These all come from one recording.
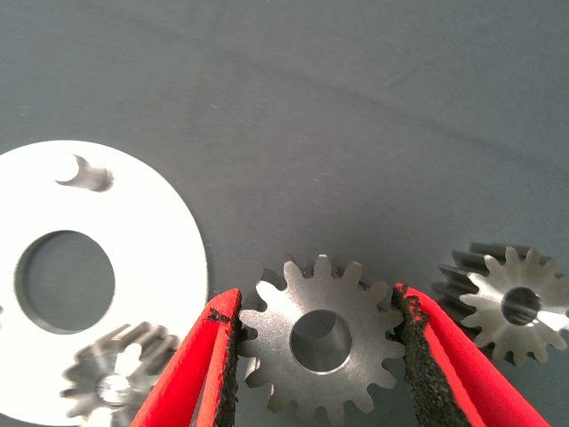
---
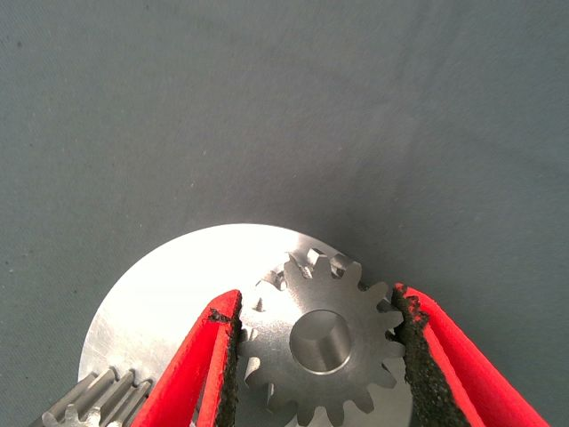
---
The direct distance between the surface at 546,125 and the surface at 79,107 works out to 201 millimetres.
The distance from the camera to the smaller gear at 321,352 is 81 millimetres.
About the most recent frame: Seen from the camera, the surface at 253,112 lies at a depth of 144 millimetres.
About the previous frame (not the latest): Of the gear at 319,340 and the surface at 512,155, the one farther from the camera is the surface at 512,155.
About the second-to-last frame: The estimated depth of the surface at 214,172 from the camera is 168 millimetres.
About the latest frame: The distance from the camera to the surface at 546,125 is 151 millimetres.
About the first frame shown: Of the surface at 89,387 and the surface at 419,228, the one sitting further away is the surface at 419,228.
